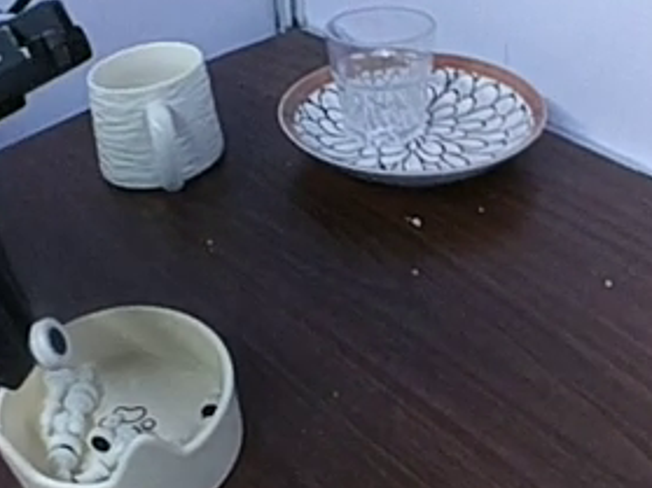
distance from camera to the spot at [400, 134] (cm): 61.1
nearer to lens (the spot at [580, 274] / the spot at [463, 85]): spot at [580, 274]
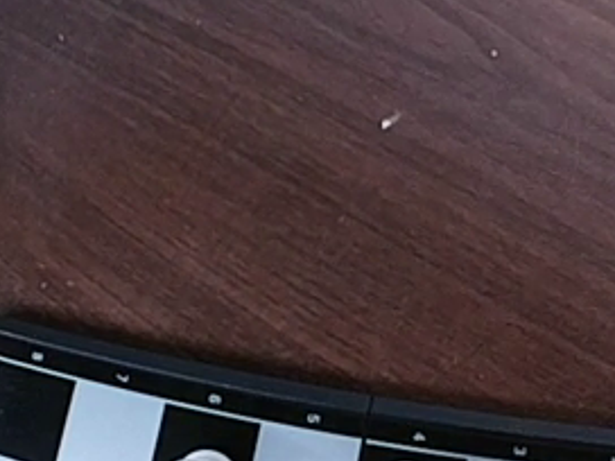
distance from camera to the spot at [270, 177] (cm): 28.1
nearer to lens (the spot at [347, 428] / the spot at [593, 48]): spot at [347, 428]
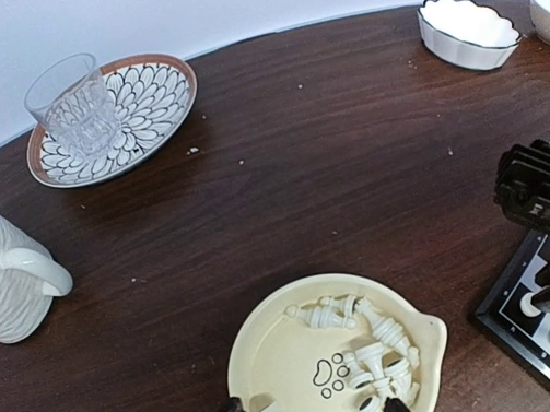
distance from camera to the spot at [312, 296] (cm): 23.7
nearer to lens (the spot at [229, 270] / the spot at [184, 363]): spot at [184, 363]
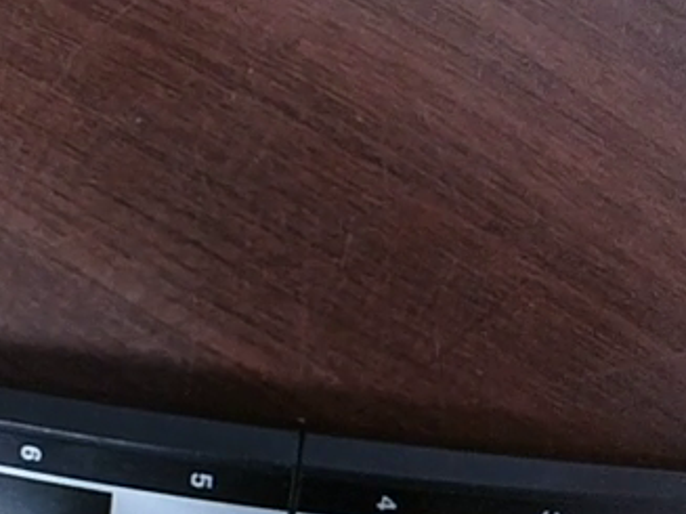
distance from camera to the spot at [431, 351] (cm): 14.0
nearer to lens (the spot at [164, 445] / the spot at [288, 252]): spot at [164, 445]
